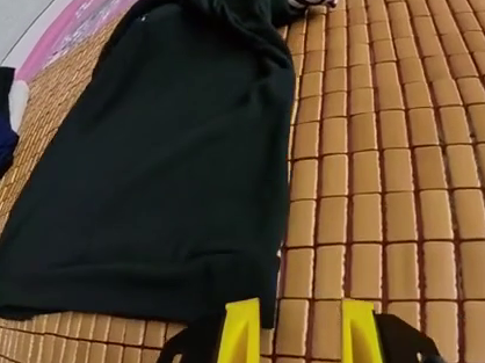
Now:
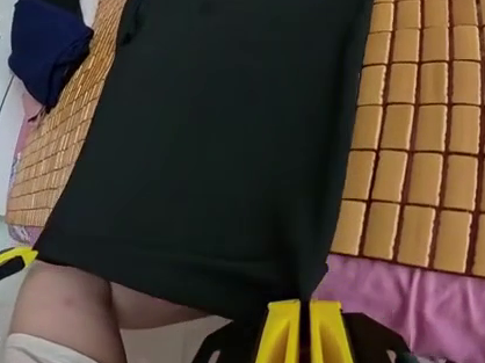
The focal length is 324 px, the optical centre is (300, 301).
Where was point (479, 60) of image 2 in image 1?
[453, 238]
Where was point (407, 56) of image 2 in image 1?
[370, 232]
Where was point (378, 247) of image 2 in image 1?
out of view
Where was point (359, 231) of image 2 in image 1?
out of view
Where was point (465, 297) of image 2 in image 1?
out of view
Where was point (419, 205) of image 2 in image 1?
out of view
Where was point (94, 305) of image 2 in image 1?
out of view
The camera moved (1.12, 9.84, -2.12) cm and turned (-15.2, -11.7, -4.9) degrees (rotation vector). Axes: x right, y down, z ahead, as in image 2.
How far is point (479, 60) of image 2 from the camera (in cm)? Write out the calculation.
Match in image 1: (453, 238)
Lens distortion: too large to triangulate
Depth by eye ≈ 18.0 cm
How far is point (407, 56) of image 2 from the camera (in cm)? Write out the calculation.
Match in image 1: (370, 232)
Lens distortion: too large to triangulate
Depth by eye ≈ 20.7 cm
